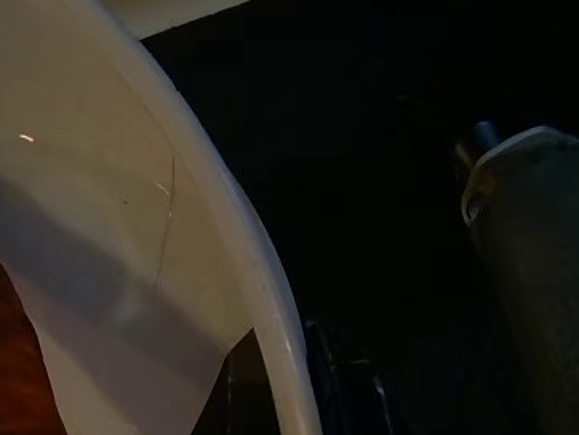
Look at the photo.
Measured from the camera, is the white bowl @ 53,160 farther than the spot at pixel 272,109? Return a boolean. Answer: false
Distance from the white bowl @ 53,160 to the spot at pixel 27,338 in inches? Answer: ~1.4 inches
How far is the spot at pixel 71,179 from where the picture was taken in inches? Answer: ~4.9 inches
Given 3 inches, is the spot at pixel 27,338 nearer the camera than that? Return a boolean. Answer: false
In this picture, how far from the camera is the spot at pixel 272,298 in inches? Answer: ~2.8 inches
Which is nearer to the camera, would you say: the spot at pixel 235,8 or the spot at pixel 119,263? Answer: the spot at pixel 119,263
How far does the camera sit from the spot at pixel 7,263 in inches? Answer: ~5.4 inches
